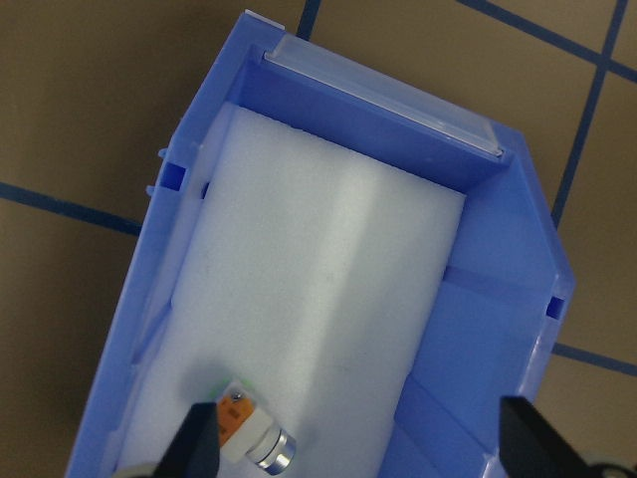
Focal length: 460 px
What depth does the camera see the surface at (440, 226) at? 381 millimeters
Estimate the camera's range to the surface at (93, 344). 341 millimeters
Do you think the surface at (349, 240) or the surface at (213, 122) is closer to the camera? The surface at (213, 122)
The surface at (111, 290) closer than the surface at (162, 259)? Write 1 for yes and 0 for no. 0
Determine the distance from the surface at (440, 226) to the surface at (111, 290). 262 millimeters
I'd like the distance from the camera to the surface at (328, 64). 296 millimeters
